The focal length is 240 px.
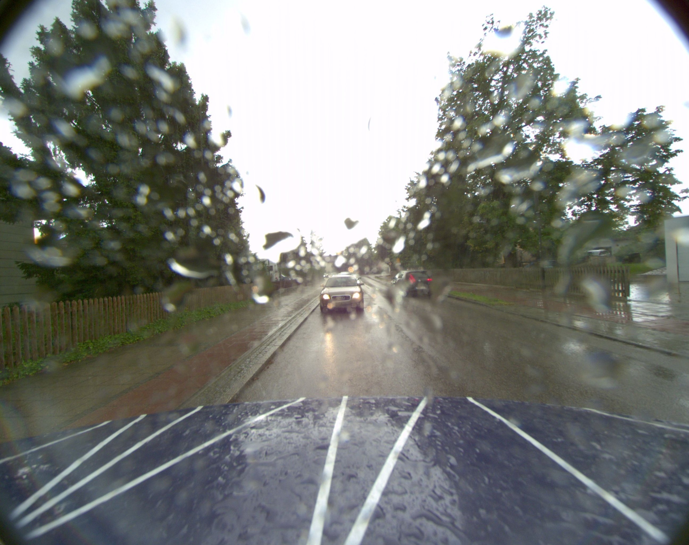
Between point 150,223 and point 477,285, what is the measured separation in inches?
665

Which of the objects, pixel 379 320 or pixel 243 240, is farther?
pixel 243 240

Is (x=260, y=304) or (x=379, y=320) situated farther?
(x=260, y=304)

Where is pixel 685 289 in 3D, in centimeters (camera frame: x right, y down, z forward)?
(1346, 57, 959)

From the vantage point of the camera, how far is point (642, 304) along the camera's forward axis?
7527 millimetres

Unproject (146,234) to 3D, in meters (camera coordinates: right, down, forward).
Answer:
(-5.34, -1.09, 6.47)

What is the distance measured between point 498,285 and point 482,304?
5.57 meters

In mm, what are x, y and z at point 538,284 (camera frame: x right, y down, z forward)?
(8703, 421, 10938)

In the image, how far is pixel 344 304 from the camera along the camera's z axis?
348 inches

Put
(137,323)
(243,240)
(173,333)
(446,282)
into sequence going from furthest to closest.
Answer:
(446,282)
(243,240)
(173,333)
(137,323)

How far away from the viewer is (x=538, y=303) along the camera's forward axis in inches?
355

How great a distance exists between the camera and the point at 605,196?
12.6 meters

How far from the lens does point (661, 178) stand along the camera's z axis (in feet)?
39.4

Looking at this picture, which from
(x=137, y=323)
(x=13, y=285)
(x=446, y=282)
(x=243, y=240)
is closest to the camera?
(x=137, y=323)

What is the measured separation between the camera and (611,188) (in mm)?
14383

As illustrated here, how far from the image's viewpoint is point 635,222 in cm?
1399

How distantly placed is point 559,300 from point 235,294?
13.6 m

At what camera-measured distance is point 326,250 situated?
50213 mm

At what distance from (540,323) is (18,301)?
15557 mm

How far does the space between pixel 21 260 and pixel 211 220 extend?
5966 millimetres

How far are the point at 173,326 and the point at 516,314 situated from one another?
10.5m

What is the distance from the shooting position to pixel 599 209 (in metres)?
12.6

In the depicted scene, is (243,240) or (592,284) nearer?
(592,284)
